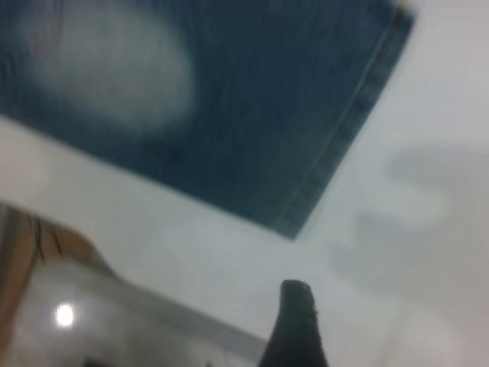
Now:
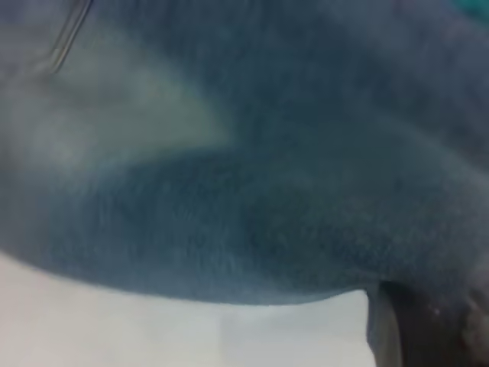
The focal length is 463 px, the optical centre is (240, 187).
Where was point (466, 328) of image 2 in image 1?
on the gripper
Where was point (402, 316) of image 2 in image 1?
on the gripper
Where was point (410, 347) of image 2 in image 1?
on the gripper
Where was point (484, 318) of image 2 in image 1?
on the gripper
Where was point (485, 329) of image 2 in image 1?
on the gripper
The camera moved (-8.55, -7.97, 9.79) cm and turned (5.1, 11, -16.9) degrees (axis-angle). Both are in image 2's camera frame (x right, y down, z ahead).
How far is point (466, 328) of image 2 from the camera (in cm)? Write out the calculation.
In image 1: it moves with the camera, so can't triangulate
Estimated depth ≈ 11.2 cm
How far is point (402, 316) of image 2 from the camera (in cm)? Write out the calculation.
In image 1: it moves with the camera, so can't triangulate
Estimated depth ≈ 10.2 cm
